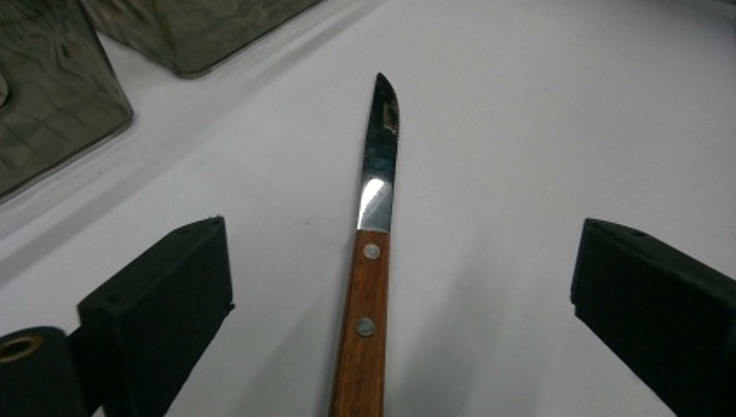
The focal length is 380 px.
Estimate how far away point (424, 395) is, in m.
0.118
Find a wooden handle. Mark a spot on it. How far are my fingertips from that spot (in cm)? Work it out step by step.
Where the fingertips would meet: at (400, 233), depth ≈ 11.4 cm
Wooden handle: at (361, 355), depth ≈ 11.3 cm
Ahead = object depth − fingertip depth = 11.3 − 11.4 = -0.1 cm
Right of the fingertips ≈ -1.1 cm
Down from the fingertips ≈ 3.7 cm
Total distance = √(ahead² + right² + down²) = √((-0.1)² + (-1.1)² + 3.7²) = 3.9 cm
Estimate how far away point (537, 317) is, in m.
0.138
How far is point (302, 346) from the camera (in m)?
0.122
